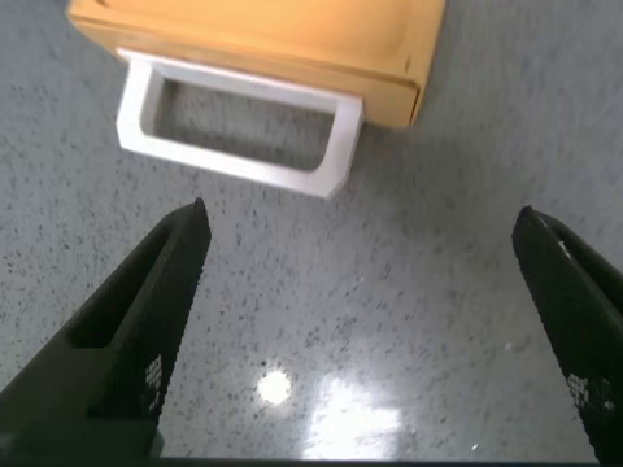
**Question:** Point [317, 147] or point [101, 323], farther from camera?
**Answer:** Point [317, 147]

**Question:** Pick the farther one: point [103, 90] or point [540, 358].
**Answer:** Point [103, 90]

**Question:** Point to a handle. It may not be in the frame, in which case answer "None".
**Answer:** [242, 123]

